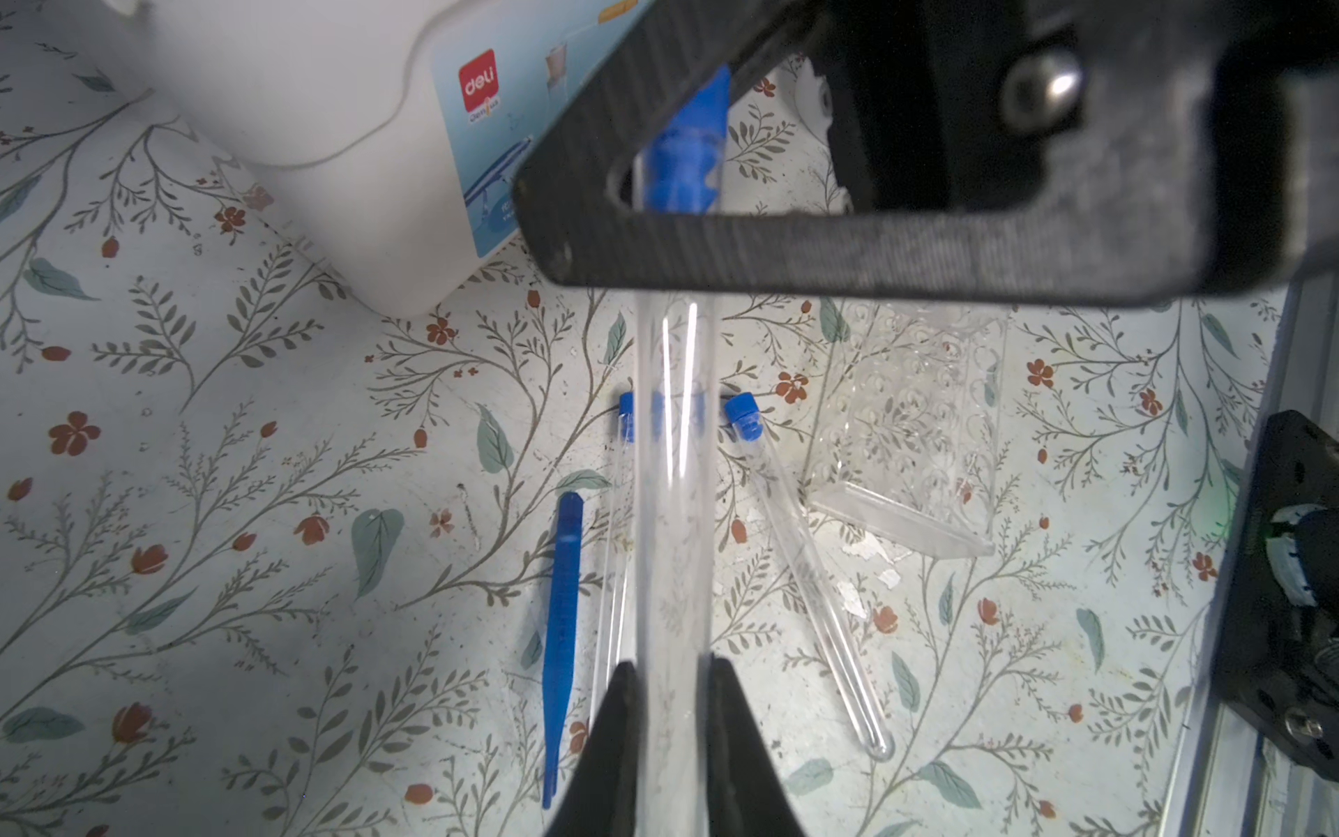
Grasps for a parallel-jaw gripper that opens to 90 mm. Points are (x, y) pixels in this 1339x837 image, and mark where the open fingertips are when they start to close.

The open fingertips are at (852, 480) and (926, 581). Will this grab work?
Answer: No

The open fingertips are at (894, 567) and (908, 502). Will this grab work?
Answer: Yes

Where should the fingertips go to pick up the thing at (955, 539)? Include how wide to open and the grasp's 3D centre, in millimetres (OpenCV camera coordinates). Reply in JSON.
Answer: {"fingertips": [[884, 471], [893, 593]], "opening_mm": 55, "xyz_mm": [107, 51, 229]}

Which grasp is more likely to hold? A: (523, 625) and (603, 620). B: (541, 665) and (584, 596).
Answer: A

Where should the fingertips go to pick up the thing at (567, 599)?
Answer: [[519, 633], [604, 632]]

